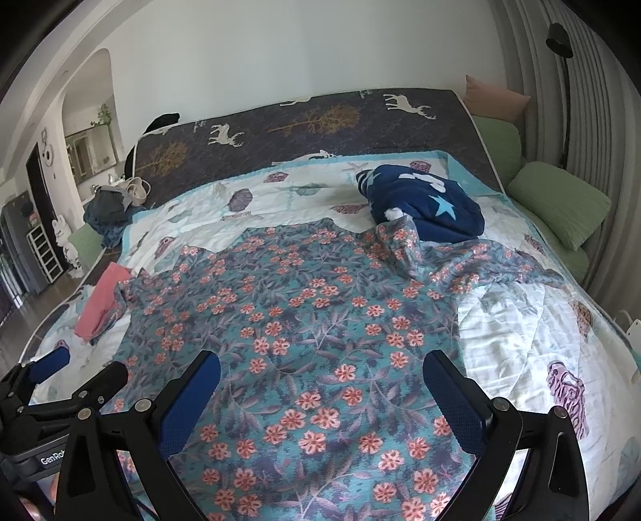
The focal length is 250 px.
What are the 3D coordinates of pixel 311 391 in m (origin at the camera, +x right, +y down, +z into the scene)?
(-0.009, 0.097, 0.204)

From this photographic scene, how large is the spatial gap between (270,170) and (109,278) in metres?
0.724

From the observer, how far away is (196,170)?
1062mm

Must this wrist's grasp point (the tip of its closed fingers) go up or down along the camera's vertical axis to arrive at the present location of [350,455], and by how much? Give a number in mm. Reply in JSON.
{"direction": "down", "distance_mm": 94}

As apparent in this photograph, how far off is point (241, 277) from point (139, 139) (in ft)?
4.885

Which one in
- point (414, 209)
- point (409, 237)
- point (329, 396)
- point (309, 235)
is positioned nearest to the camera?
point (329, 396)

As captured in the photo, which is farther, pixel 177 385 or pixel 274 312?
pixel 274 312

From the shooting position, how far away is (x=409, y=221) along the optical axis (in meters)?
0.340

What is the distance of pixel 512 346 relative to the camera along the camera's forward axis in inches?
7.96

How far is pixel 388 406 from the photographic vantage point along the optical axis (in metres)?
0.182

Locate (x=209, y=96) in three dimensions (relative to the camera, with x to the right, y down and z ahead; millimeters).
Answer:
(-670, -1102, 1042)

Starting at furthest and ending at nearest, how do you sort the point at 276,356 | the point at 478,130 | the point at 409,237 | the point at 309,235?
1. the point at 478,130
2. the point at 309,235
3. the point at 409,237
4. the point at 276,356

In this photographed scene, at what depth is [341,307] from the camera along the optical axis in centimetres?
28.0

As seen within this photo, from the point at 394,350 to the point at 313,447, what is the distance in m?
0.118

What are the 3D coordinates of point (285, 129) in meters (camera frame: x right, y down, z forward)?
(-0.176, -0.740, 1.023)

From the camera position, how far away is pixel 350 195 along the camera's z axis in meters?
0.751

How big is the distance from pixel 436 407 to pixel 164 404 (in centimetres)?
19.4

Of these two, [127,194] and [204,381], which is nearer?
[204,381]

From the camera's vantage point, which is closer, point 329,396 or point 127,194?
point 329,396

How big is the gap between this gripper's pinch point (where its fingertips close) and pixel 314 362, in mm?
107

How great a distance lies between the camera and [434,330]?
0.236m

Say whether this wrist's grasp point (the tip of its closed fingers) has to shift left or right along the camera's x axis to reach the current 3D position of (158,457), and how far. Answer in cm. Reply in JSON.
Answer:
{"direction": "left", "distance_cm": 4.3}

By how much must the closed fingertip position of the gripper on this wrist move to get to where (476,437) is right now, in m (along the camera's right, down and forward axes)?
(0.047, 0.012, -0.075)

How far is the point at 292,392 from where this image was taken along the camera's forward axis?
0.667 feet

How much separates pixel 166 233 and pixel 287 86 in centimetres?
102.8

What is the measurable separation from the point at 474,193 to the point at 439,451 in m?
0.926

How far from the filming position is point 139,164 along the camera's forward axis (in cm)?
105.8
